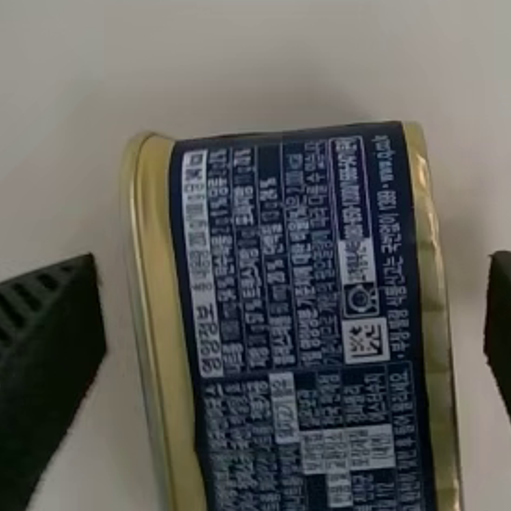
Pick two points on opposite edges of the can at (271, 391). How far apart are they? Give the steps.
Actual size ≈ 5.5 cm
Edges: (148, 404), (453, 374)
Apparent size = sqrt((453 - 148)^2 + (404 - 374)^2) = 306 px
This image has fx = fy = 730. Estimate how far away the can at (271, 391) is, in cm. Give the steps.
Distance = focal length * actual size / apparent size = 730 * 5.5 / 306 = 13.1 cm
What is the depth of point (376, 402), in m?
0.13
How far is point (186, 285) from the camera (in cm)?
12.9
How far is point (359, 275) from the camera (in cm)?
12.7
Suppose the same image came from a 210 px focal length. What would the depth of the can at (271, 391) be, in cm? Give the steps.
Distance = focal length * actual size / apparent size = 210 * 5.5 / 306 = 3.8 cm
